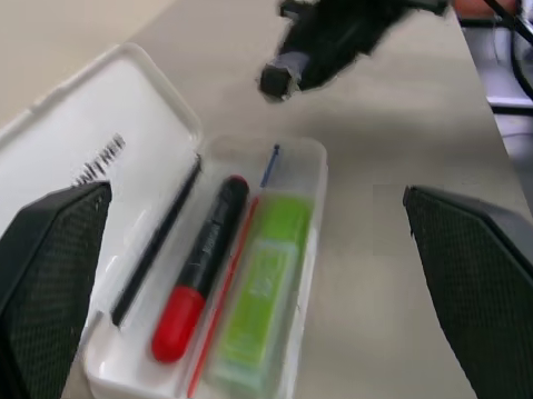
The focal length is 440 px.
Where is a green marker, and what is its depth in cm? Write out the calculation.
Position in the image: (250, 332)
Edges: (242, 286), (286, 299)
Apparent size = sqrt((286 - 242)**2 + (299 - 286)**2) = 46 px
Physical size ~ 2.3 cm
Distance = focal length * physical size / apparent size = 440 * 2.3 / 46 = 22.0 cm
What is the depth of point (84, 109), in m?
0.244
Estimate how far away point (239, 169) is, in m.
0.309
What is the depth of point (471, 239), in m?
0.075
